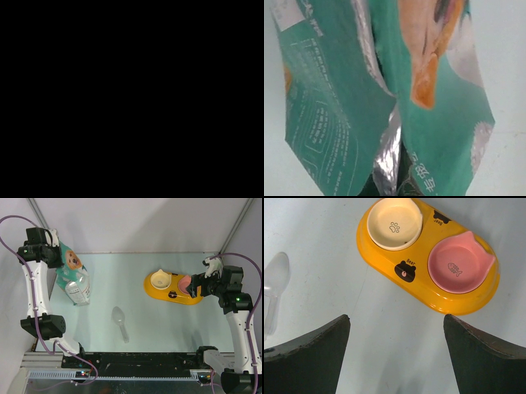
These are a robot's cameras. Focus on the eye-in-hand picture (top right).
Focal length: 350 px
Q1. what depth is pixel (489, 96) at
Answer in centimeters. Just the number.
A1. 46

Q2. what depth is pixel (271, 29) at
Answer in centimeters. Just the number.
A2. 44

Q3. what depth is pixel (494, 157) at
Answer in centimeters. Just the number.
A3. 46

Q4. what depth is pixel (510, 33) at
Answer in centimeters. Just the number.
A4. 45

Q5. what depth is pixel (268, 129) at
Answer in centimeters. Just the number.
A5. 45

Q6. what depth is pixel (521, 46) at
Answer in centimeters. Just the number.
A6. 45

